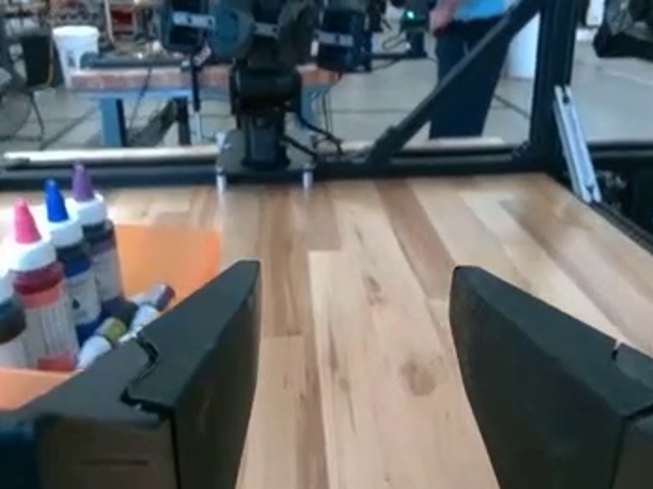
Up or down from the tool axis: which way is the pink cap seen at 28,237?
down
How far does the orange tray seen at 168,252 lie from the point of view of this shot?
0.468 meters
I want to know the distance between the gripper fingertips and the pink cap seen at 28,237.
0.314 meters
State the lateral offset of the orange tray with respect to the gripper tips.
0.122 meters left
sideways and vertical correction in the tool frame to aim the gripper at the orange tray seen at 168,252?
0.122 meters left, 0.150 meters down
